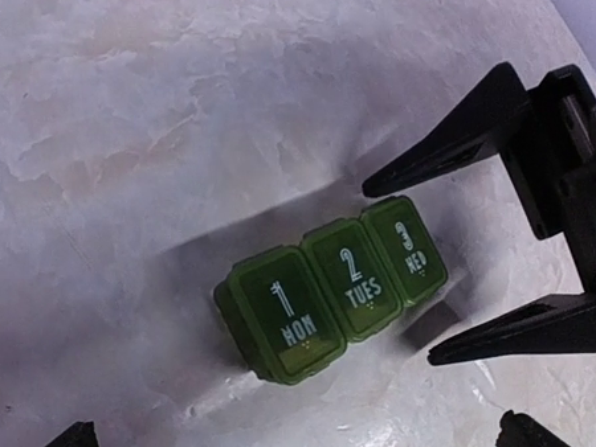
What's farther from the viewpoint: the surface at x=167, y=372 or the surface at x=502, y=243? -> the surface at x=502, y=243
What's farther from the viewpoint: the surface at x=170, y=102 or the surface at x=68, y=233? -> the surface at x=170, y=102
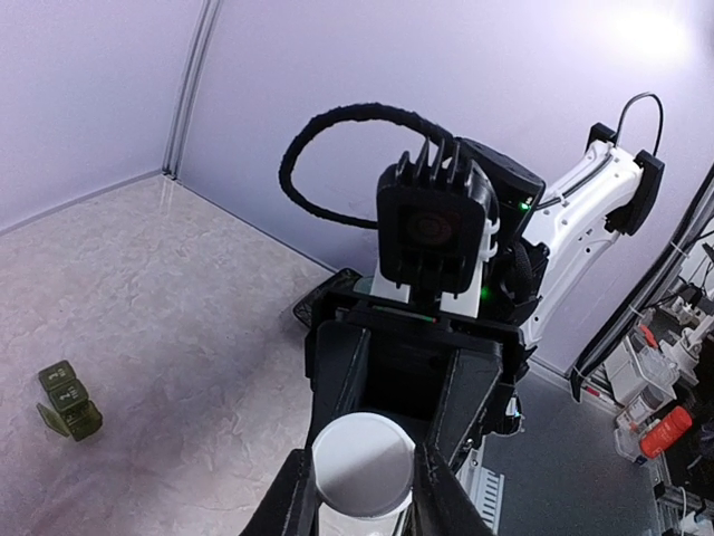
What's farther from the viewpoint: the surface at x=122, y=54 or the surface at x=629, y=15? -> the surface at x=122, y=54
What's farther from the viewpoint: the surface at x=625, y=179 or the surface at x=547, y=415? -> the surface at x=547, y=415
